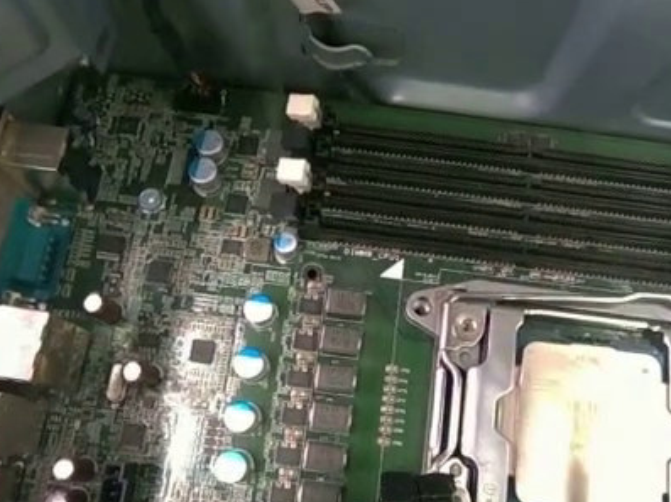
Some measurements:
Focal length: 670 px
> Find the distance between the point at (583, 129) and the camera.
From the viewpoint of this photo, the point at (583, 129) is 8.1 inches away.
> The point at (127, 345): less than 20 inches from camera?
yes
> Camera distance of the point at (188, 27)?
From the look of it, the point at (188, 27) is 7.3 inches from the camera.
